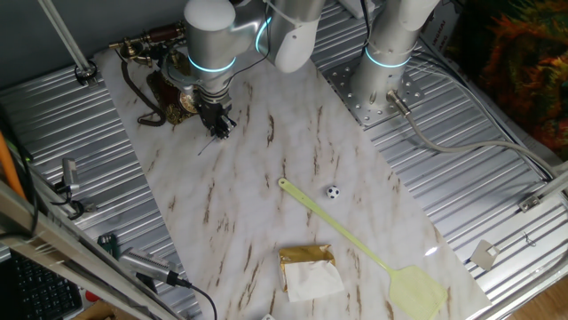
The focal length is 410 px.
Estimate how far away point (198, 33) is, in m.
0.776
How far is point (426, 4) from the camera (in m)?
0.912
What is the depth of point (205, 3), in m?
0.733
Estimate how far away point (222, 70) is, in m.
0.870
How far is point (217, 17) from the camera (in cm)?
74.5
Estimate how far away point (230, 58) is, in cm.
85.8
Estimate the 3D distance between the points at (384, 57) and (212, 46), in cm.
48.1
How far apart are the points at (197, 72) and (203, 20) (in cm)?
15.3
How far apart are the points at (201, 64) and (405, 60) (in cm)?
55.0
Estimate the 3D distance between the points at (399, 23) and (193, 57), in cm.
48.4
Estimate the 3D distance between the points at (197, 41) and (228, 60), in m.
0.085
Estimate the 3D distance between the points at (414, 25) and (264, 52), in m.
0.382
